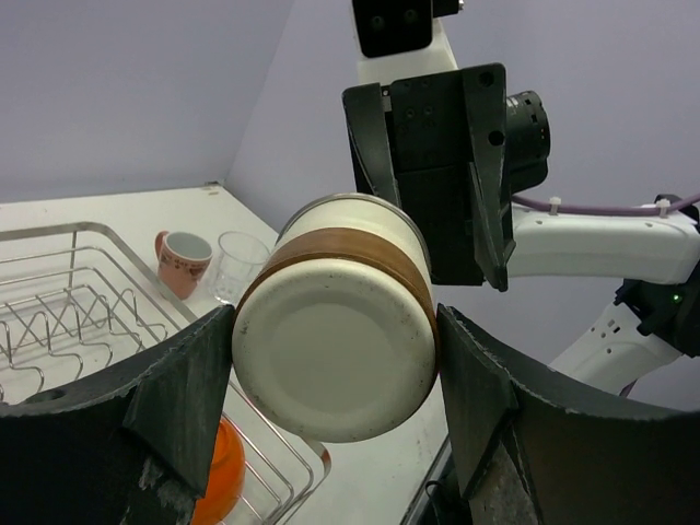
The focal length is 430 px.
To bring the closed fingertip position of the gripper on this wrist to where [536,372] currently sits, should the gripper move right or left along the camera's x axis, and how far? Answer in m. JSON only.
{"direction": "right", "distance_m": 0.046}

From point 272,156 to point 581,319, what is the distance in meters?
0.710

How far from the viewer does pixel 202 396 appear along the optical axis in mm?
114

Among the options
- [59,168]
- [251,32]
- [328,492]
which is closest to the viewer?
[328,492]

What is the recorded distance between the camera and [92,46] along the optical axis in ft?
2.000

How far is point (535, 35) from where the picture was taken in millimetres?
674

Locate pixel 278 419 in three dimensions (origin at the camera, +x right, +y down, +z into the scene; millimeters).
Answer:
(-25, 49, 136)

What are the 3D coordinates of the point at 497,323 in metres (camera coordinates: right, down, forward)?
(0.266, 0.109, 0.807)

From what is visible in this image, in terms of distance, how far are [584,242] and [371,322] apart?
29.9 cm

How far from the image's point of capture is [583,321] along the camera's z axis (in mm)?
734

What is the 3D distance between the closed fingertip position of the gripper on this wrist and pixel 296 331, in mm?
25

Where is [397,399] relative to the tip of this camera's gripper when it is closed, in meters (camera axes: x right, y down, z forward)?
(0.021, 0.017, -0.017)

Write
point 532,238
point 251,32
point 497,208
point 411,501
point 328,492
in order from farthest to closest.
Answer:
1. point 251,32
2. point 411,501
3. point 328,492
4. point 532,238
5. point 497,208

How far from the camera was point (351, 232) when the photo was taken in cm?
14.1

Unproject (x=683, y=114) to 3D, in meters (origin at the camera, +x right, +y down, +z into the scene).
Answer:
(0.473, -0.220, 0.611)

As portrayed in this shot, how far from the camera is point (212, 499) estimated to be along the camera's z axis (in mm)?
370

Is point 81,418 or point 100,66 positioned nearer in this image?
point 81,418

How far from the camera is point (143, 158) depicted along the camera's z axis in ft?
2.642

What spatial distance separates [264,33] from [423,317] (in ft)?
2.914

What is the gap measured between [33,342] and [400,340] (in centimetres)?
50.6

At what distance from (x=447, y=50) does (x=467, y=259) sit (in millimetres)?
120

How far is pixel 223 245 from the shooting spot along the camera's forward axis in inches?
26.27

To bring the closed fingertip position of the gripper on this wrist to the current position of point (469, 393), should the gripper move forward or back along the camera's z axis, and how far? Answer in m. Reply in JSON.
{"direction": "back", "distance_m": 0.038}

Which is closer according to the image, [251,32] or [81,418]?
[81,418]

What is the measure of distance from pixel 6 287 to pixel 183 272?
19.9cm

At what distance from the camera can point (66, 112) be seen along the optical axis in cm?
63.8

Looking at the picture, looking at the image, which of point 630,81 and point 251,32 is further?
point 251,32
